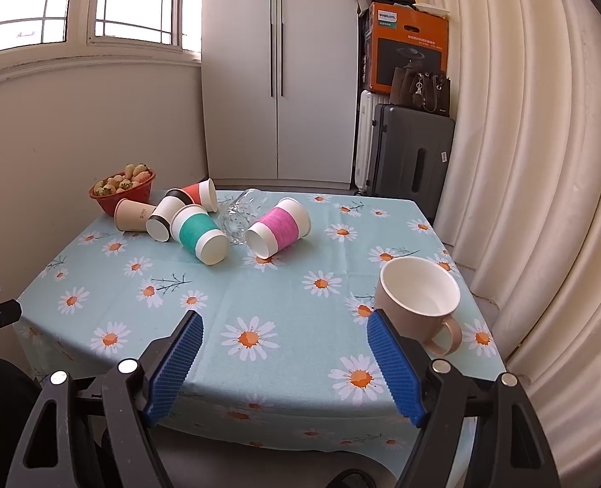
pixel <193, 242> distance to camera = 0.4 m
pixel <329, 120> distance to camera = 1.5 m
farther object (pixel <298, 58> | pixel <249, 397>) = pixel <298, 58>
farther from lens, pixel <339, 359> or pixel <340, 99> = pixel <340, 99>
